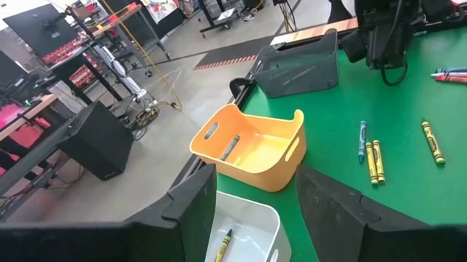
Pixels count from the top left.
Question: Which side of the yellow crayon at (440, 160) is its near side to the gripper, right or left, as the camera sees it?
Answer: left

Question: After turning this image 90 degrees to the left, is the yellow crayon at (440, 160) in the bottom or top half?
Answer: top

